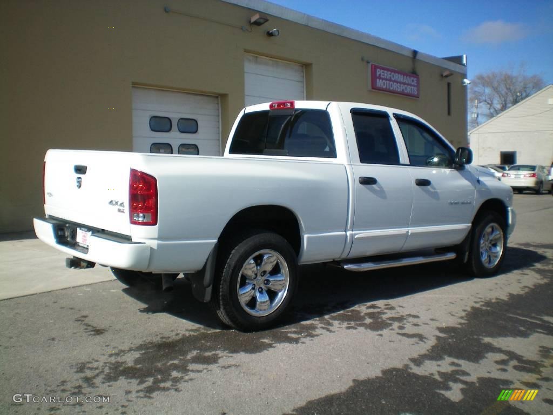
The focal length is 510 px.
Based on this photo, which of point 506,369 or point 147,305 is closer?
point 506,369

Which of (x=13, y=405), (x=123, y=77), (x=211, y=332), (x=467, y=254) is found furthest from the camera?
(x=123, y=77)

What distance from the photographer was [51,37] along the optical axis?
9258 mm

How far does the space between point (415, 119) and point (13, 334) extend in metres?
4.65

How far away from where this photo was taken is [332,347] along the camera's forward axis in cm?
406

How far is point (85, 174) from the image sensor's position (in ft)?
13.7

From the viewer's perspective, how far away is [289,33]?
13.6 meters

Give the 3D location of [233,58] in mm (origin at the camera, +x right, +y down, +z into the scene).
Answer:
(-1037, -3562, 12125)

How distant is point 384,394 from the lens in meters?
3.29

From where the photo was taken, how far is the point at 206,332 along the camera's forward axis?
438cm

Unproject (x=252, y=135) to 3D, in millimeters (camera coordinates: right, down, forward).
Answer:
(-280, -833, 5914)

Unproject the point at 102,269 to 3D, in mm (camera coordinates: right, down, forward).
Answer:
(-2286, 812, 6672)

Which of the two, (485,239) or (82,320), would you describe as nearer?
(82,320)

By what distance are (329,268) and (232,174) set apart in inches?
132

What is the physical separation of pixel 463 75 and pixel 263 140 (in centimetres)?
1930

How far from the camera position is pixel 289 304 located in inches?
180

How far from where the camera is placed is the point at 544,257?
8016 millimetres

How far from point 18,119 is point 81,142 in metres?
1.16

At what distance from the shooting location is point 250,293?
4.31m

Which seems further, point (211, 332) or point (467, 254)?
point (467, 254)

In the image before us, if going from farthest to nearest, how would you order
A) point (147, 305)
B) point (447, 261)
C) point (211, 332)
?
point (447, 261) → point (147, 305) → point (211, 332)

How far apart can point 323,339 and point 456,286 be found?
2603mm

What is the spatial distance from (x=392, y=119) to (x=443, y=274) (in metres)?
2.40
